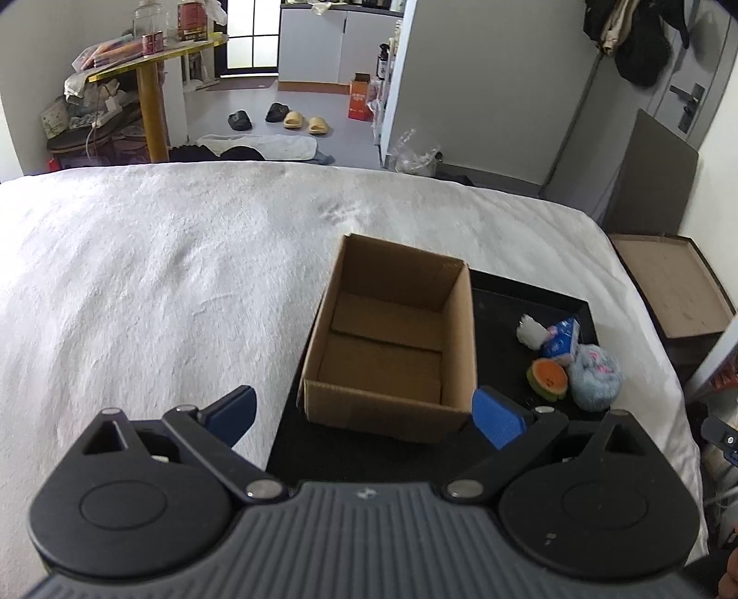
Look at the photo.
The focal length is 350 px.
Input: When you look at this picture and think about how far things are from the camera, which would you say is nearer, point (x=540, y=246) or point (x=425, y=466)?
Output: point (x=425, y=466)
Input: Now determine: point (x=216, y=380) or point (x=483, y=474), which is farther from the camera?
Output: point (x=216, y=380)
Input: Find the depth of point (x=336, y=273). [cm] Just the number.
Output: 33.1
Input: So how far away from us is point (x=142, y=150) in this picture? [cm] Just the number.
Output: 98.5
Input: What's the distance from my viewpoint to point (x=496, y=49)? [cm] Just the number.
Output: 101.5
Input: dist point (x=216, y=380) to point (x=142, y=150)? [cm] Just the number.
Output: 114.8
